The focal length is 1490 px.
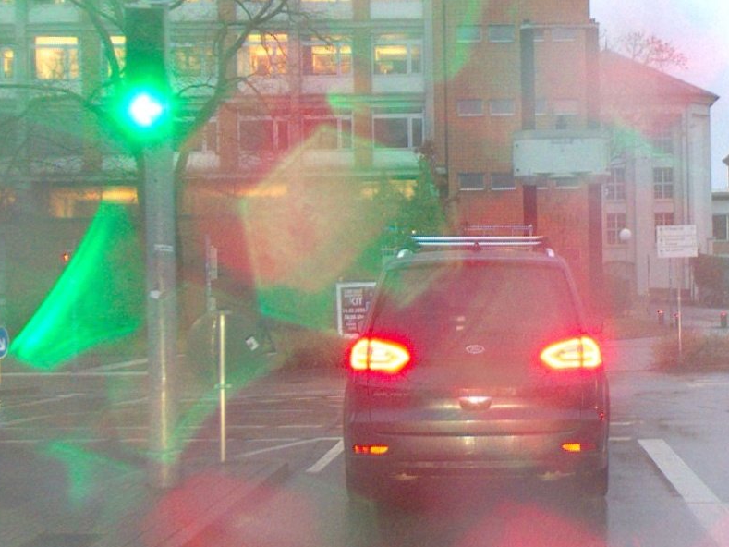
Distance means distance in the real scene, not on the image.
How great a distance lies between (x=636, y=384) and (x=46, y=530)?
3.65 meters

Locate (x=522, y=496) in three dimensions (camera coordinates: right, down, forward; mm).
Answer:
(998, 1350, 9444)

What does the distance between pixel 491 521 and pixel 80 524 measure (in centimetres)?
250

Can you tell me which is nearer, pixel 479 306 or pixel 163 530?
pixel 163 530

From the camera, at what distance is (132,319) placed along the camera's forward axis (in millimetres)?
64128

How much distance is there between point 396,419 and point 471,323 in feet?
2.49

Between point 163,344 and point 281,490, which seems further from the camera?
point 163,344

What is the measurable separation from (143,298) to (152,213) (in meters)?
9.91

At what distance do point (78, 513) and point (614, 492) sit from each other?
3.41 m

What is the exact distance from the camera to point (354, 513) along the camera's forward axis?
9551mm

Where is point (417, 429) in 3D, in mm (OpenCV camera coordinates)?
(337, 954, 9606)

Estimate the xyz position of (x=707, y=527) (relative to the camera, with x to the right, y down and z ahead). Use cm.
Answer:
(214, 152, 919)

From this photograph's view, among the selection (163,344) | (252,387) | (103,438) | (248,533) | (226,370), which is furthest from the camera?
(163,344)

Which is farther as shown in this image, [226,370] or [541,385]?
[226,370]

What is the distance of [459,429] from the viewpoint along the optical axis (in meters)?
9.49

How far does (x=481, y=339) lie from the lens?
31.4ft

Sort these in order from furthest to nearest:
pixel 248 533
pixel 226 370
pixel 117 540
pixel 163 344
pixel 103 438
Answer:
pixel 163 344
pixel 226 370
pixel 103 438
pixel 248 533
pixel 117 540

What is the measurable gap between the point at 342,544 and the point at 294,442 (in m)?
0.91

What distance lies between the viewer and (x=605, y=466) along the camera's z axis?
9438 millimetres

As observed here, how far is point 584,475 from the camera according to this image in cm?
943

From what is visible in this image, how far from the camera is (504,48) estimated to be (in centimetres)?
7586

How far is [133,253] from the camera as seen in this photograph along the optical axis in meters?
64.0

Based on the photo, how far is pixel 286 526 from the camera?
10.0m
